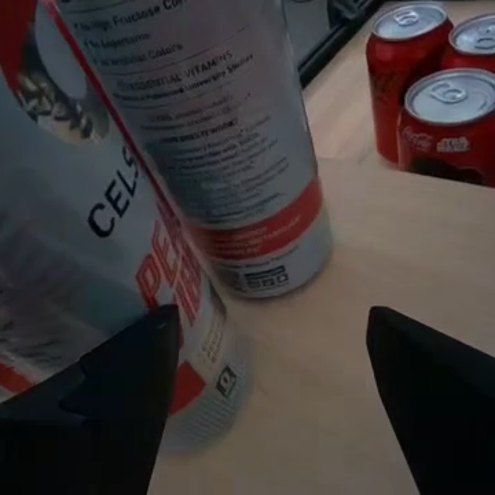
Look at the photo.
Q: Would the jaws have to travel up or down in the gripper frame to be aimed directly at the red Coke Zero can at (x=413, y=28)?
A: up
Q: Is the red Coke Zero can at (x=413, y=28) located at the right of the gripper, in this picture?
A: Yep
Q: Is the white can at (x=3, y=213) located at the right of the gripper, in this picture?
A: Nope
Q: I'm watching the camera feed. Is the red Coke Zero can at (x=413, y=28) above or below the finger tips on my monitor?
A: Above
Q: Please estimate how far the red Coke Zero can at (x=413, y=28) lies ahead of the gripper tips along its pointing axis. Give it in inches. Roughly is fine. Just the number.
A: 11
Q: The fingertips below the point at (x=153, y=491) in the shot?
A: Nope
